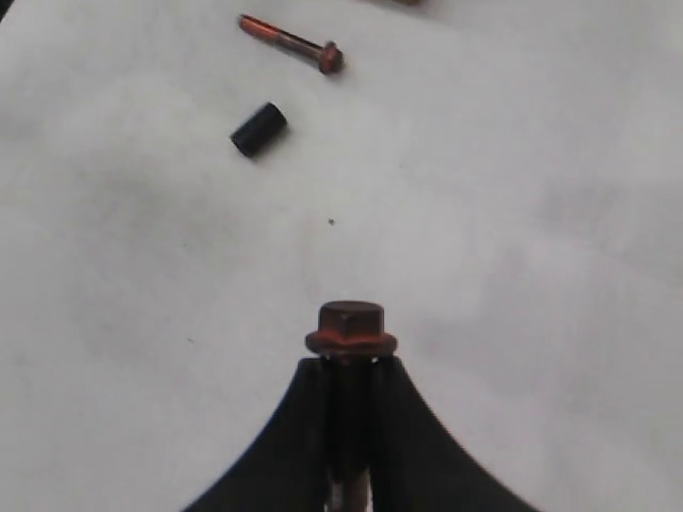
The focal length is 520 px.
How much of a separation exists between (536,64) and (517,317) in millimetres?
170

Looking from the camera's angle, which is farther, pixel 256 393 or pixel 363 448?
pixel 256 393

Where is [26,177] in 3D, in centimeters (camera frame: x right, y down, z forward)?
(-21.6, -3.8, 35.8)

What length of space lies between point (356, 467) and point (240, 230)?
0.251 metres

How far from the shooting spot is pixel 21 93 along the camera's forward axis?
0.375 m

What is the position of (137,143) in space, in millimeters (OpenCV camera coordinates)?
(-142, -61, 358)

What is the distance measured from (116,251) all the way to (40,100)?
5.08 inches

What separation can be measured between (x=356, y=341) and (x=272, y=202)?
24.6cm

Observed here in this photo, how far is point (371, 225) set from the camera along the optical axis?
0.331m

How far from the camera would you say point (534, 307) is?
0.310 m

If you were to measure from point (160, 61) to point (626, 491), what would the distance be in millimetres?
392

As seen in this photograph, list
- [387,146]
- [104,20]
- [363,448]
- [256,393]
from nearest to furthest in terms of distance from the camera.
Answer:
[363,448] → [256,393] → [387,146] → [104,20]

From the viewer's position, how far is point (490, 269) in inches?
12.53

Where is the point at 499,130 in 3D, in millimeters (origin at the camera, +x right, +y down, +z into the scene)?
(100, -67, 342)

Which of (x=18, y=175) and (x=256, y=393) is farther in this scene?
(x=18, y=175)

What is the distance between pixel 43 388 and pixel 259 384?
0.133 meters

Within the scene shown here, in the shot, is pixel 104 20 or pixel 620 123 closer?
pixel 620 123

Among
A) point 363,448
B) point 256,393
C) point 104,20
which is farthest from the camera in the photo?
point 104,20

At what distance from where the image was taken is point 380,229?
1.082ft

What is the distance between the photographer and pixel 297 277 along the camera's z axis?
326 millimetres

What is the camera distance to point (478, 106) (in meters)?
0.348

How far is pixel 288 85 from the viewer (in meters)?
0.362

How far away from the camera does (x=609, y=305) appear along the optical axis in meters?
0.307
